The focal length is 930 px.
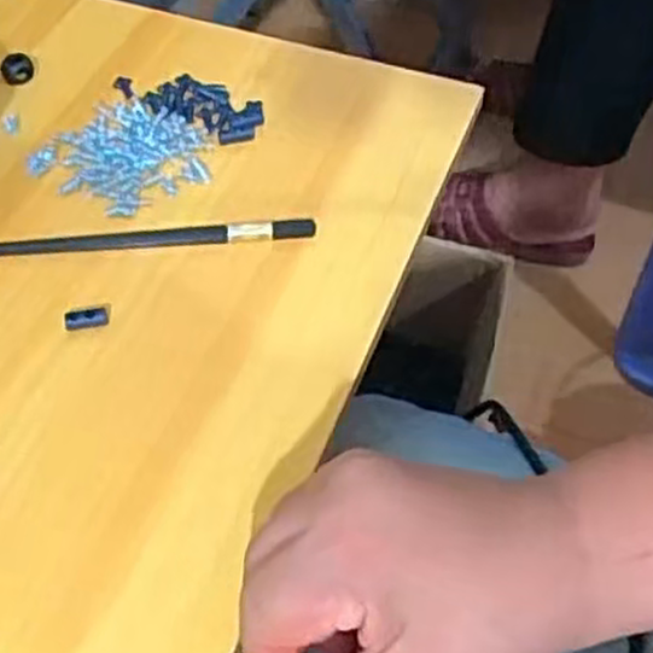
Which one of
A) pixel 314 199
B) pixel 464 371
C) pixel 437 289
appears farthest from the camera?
pixel 464 371

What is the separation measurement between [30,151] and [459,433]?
252mm

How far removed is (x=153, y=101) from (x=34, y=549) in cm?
24.3

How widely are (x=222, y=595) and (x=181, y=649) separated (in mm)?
23

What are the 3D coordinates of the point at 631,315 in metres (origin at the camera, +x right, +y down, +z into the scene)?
(0.298, -0.013, 0.962)

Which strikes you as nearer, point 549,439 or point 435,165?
point 435,165

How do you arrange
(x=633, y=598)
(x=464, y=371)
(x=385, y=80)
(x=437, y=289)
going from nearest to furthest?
1. (x=633, y=598)
2. (x=385, y=80)
3. (x=437, y=289)
4. (x=464, y=371)

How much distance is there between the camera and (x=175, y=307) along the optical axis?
1.325 feet

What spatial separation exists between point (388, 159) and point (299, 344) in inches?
4.78

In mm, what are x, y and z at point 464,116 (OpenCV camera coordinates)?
(71, -110, 490)

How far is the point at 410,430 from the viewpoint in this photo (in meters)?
0.44

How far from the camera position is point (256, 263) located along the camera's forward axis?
1.373 feet

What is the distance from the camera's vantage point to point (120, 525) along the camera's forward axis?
0.35 m

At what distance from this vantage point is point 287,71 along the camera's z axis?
19.69 inches

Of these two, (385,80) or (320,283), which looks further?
(385,80)

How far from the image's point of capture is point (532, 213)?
3.364 ft

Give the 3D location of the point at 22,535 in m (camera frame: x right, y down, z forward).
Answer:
(-0.114, 0.078, 0.344)

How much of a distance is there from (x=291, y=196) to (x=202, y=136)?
6.0 centimetres

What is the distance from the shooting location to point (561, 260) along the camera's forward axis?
1060mm

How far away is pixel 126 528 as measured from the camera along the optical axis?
0.35m

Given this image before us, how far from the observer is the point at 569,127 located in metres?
0.92

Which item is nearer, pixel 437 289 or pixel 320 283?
pixel 320 283

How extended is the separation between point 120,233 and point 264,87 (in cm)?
12.4
